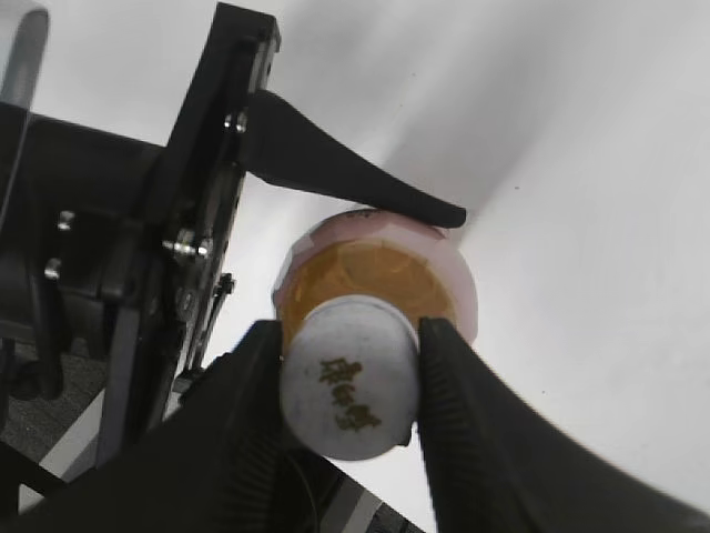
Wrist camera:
The white cap has a width of 2.7 centimetres.
The direct distance between the bottle at (371, 271) and the white cap at (351, 365) works out to 4.6 centimetres.
Of the white cap and the bottle, the lower depth value goes to the white cap.
